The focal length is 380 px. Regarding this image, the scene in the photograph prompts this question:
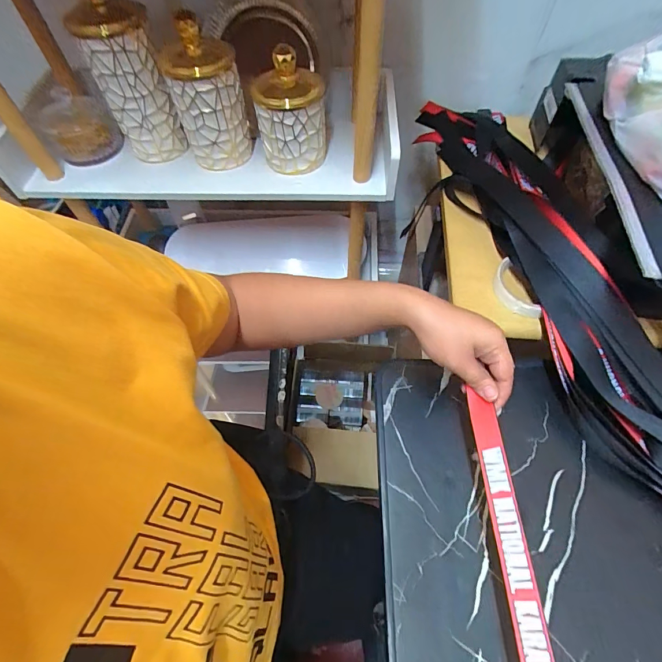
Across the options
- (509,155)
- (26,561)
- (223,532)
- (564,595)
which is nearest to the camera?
(26,561)

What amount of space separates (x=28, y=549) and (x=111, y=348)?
0.094m

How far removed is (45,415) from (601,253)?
1.785 feet

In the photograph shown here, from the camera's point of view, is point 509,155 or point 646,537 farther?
point 509,155

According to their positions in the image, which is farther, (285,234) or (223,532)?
(285,234)

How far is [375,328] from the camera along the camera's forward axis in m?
0.382

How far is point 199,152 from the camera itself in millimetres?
621

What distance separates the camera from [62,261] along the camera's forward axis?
0.193 metres

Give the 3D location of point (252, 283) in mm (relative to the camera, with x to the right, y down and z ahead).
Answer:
(-82, -49, 398)

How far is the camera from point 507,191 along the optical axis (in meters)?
0.507

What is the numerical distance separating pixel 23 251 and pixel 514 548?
38.4 cm

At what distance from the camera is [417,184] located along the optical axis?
917 millimetres

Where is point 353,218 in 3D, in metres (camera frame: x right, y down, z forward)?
(0.054, -0.264, 0.892)

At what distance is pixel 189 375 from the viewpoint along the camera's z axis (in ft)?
0.797

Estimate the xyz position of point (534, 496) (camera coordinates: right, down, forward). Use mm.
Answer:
(210, 171, 392)

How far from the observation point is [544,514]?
1.256ft

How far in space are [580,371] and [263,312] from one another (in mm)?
361

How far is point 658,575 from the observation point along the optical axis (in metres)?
0.353

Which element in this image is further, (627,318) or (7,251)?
(627,318)

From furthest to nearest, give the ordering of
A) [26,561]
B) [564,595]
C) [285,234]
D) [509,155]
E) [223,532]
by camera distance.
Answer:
1. [285,234]
2. [509,155]
3. [564,595]
4. [223,532]
5. [26,561]

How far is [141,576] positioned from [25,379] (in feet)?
0.387

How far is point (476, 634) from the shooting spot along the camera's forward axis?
0.332 metres

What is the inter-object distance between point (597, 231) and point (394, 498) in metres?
0.402
